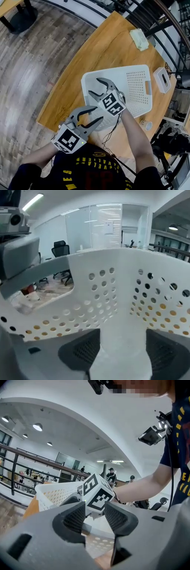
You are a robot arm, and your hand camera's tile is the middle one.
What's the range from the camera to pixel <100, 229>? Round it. 242 centimetres
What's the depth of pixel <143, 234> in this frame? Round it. 217 centimetres
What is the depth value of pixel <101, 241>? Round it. 262 centimetres
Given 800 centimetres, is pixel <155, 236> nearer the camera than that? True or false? true
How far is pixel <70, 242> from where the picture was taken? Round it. 302 centimetres
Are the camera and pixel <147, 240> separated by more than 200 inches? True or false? false
